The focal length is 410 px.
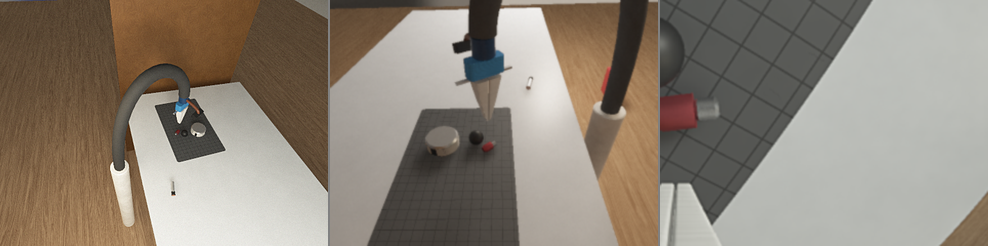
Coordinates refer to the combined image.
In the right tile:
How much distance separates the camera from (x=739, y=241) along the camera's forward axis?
288 millimetres

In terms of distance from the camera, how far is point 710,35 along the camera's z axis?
0.221 m

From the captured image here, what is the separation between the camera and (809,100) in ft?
0.838

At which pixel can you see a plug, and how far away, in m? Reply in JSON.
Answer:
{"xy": [680, 112], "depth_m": 0.215}

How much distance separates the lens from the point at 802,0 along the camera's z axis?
228mm

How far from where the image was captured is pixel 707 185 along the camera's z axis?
10.29 inches

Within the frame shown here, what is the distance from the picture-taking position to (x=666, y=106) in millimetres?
214

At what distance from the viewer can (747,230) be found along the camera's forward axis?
0.937 feet
